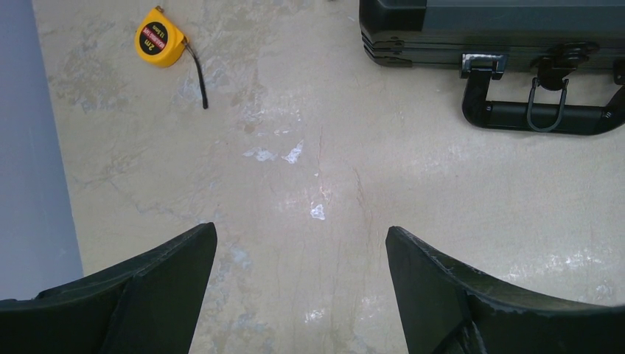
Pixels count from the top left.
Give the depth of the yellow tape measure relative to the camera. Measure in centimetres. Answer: approximately 37.5 centimetres
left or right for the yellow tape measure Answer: left
